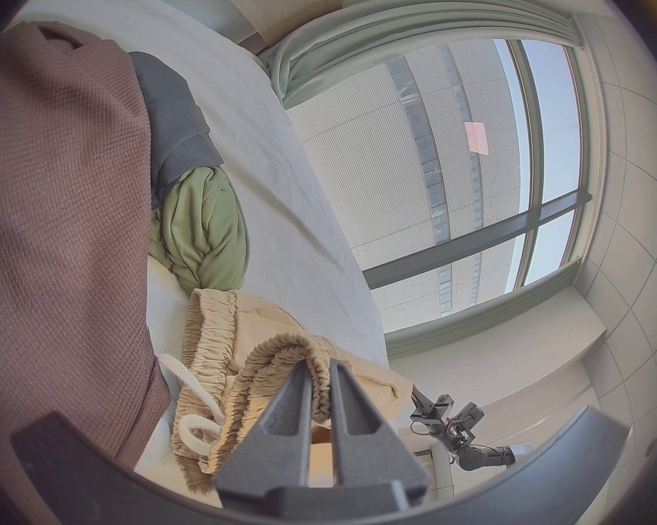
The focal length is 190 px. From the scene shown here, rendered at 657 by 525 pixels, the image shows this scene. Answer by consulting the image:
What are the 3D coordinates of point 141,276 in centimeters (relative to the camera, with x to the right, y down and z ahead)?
(-10.7, 0.9, 8.2)

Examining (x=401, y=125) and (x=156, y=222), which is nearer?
(x=156, y=222)

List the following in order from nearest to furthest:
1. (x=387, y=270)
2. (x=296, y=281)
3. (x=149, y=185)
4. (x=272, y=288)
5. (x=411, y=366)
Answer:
(x=149, y=185)
(x=272, y=288)
(x=296, y=281)
(x=387, y=270)
(x=411, y=366)

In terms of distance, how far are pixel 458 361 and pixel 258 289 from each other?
90.82 inches

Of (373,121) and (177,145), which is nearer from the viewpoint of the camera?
(177,145)

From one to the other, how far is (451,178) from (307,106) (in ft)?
3.366

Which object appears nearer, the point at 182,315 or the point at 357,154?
the point at 182,315

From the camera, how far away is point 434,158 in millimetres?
1084

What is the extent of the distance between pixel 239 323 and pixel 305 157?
879 mm

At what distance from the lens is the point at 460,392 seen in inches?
57.69

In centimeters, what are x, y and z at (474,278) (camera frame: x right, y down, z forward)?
(135.1, 14.8, 154.6)

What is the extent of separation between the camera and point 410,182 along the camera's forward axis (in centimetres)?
114.0

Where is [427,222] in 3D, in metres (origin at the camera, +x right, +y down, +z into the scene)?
(0.726, -0.287, 1.312)

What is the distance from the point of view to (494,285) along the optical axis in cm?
161.5

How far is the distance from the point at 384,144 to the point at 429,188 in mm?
427

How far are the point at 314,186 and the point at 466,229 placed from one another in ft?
4.203

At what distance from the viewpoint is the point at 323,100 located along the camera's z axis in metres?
0.869

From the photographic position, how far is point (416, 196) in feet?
3.917

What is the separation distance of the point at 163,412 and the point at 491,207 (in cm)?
186.4

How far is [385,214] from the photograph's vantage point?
4.189 ft

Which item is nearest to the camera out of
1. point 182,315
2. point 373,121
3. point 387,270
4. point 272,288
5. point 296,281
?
point 182,315

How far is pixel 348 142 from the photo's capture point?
1011 mm

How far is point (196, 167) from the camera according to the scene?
125 mm
